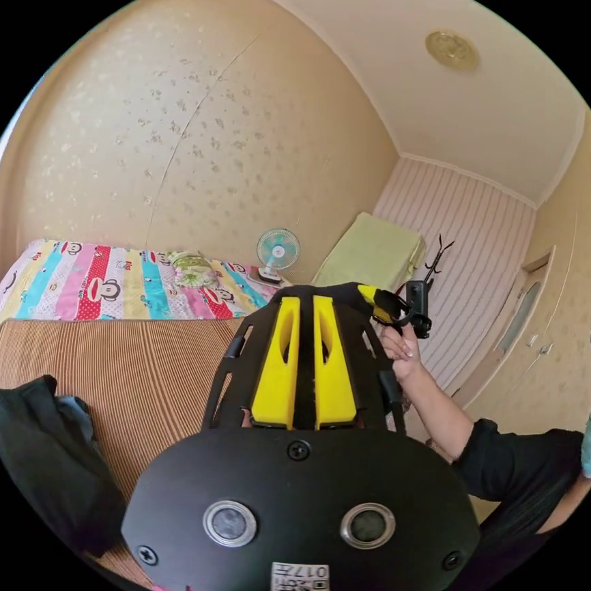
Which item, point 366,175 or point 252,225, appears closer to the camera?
point 252,225

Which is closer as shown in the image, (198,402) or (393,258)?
(198,402)

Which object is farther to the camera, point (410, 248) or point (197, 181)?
point (410, 248)

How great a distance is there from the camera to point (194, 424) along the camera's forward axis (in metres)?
0.391

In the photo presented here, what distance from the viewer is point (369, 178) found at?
78.32 inches

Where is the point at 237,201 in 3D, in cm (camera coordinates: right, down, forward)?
(-43.3, -68.4, 129.7)

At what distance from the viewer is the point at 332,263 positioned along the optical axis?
7.300 feet

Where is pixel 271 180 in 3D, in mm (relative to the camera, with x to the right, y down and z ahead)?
(-199, -895, 1361)

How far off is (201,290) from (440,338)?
2.437 meters

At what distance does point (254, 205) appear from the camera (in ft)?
4.583

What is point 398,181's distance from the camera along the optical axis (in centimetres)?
212.4

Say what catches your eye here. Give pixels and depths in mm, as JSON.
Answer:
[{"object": "woven mat", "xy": [148, 369], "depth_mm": 453}]

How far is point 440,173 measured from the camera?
5.833ft

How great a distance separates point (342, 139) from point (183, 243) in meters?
1.684

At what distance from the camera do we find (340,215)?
80.46 inches

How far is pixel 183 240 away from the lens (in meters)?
1.193

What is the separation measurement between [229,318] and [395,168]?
2800mm

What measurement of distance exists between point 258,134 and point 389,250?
64.66 inches
